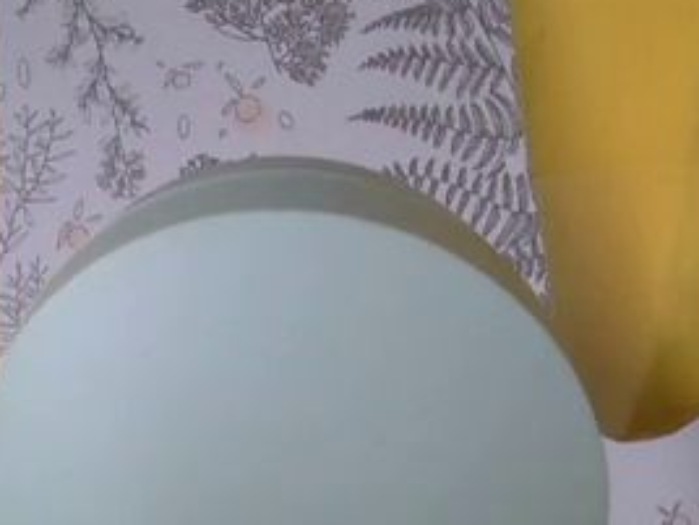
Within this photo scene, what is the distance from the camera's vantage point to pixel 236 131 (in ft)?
1.13

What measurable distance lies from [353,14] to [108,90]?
88mm

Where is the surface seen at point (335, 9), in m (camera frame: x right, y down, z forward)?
(-0.006, -0.085, 0.351)

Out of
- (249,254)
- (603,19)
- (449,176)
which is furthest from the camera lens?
(449,176)

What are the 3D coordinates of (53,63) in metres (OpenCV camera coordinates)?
(-0.105, -0.071, 0.355)

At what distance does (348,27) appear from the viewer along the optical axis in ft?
1.15

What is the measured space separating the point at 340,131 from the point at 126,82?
77 millimetres

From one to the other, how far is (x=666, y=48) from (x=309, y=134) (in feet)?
0.91

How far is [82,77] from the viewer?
353mm

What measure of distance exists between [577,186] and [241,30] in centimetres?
28.4

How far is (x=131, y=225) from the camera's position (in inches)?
2.39

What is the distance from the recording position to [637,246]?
73 millimetres

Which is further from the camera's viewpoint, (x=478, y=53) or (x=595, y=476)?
(x=478, y=53)

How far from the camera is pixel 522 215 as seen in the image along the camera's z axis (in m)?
0.33

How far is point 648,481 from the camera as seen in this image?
1.029 ft

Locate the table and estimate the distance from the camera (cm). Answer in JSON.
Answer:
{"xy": [225, 1], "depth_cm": 35.5}

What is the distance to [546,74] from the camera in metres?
0.09

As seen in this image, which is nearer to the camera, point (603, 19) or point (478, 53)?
point (603, 19)
